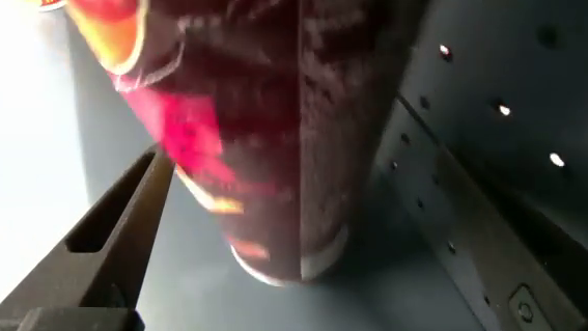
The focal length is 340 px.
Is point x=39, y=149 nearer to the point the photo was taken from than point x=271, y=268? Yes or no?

no

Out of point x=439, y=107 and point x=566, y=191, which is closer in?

Pretty sure it's point x=566, y=191.

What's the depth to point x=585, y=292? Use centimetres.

Looks like 6.9cm.

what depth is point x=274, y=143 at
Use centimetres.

Somewhere near 6.6cm.

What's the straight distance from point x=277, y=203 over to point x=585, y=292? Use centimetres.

About 6.6cm.

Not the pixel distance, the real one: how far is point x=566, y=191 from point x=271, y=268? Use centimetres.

I'd say 10.2cm.

